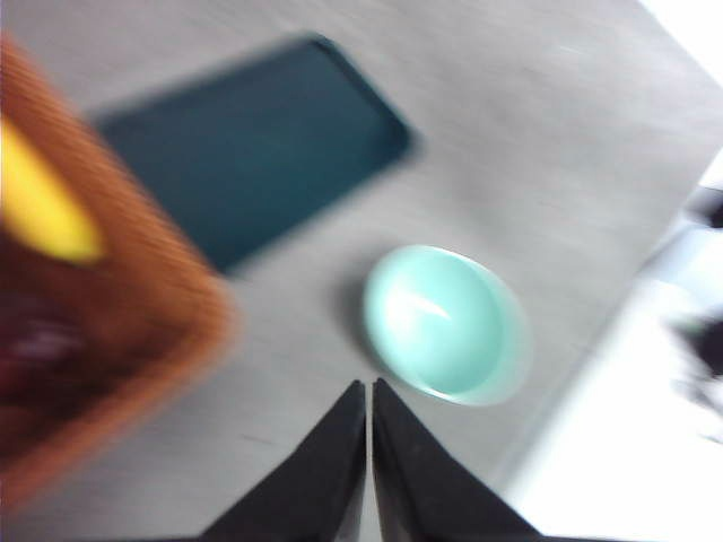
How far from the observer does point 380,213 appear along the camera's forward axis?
0.480 m

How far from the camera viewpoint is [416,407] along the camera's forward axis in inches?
16.40

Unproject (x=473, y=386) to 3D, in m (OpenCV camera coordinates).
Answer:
(0.080, 0.089, 0.398)

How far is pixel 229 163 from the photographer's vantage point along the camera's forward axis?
44.4 centimetres

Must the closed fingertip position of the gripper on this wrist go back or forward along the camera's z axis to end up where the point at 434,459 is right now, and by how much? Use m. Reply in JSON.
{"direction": "back", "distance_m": 0.038}

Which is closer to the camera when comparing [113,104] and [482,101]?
[113,104]

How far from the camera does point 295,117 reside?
1.602 feet

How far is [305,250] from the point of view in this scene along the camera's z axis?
437mm

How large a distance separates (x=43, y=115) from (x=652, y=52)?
2.643ft

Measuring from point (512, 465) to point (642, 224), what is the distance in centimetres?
34.4

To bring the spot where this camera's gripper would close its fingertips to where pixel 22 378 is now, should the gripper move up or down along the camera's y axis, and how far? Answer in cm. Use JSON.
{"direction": "down", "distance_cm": 2.9}

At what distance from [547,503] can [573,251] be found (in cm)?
25.6

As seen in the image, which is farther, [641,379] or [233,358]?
[641,379]

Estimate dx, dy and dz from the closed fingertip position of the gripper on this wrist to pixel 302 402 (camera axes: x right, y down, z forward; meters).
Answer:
(-0.052, 0.069, 0.262)

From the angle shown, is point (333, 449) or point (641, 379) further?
point (641, 379)

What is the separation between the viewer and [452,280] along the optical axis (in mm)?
442

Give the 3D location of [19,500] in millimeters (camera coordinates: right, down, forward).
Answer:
(-177, 116, 258)

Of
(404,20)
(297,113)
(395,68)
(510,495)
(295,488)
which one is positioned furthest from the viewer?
(404,20)

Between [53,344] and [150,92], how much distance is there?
0.820ft

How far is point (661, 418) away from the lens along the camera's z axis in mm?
490

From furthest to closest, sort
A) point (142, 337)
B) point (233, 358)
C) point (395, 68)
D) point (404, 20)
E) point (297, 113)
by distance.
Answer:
point (404, 20) > point (395, 68) > point (297, 113) > point (233, 358) > point (142, 337)

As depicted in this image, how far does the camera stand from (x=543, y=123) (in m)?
0.617

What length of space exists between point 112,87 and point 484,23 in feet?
1.490

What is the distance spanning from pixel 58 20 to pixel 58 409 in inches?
13.13

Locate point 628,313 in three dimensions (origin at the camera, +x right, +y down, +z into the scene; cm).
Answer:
(26.9, 4.3, 53.6)

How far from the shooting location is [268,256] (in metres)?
0.423

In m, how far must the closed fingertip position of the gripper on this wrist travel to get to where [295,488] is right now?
0.047
